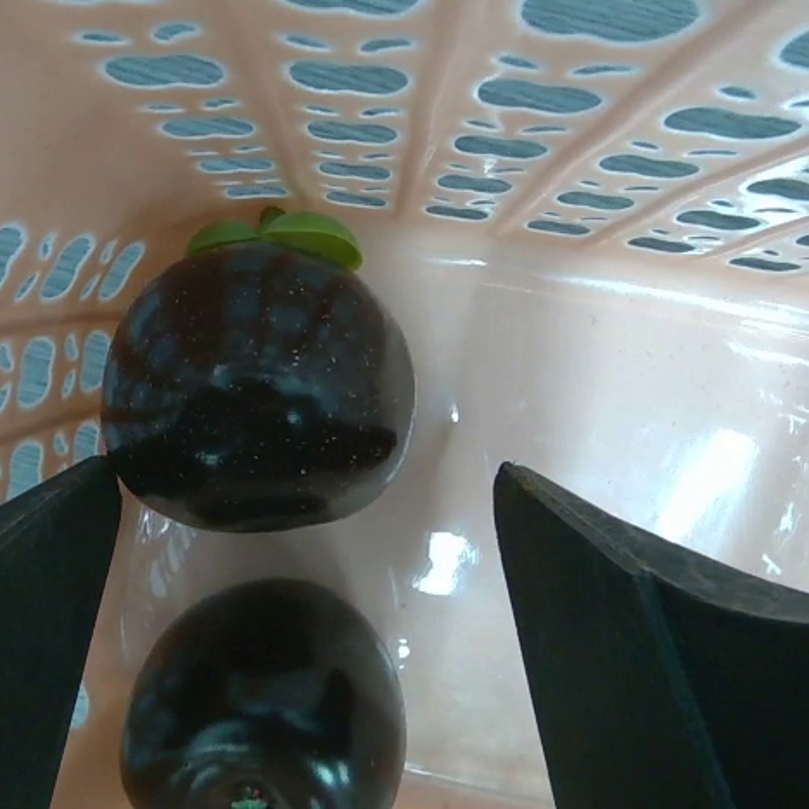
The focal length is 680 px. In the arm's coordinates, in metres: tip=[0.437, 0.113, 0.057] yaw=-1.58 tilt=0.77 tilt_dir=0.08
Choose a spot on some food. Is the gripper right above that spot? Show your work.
Food: at (267, 704)
Spot straight below the gripper: (304, 473)
Gap right in the image ≈ -0.006 m
Gap up in the image ≈ -0.043 m
Image right, in the arm's axes = (cos(yaw), sin(yaw)) = (cos(-1.58), sin(-1.58)) = (-0.009, -1.000)
Image up, in the arm's axes = (-sin(yaw), cos(yaw)) = (1.000, -0.009)
Move = gap right · image right + gap up · image up = -0.006 · (-0.009, -1.000) + (-0.043) · (1.000, -0.009) = (-0.043, 0.006) m
New position = tip + move = (0.437, 0.113) + (-0.043, 0.006) = (0.394, 0.119) m
Distance to move = √((-0.043)² + 0.006²) = 0.043 m
Lined up (within 0.02 m)? 0.043 ≥ 0.02, so no
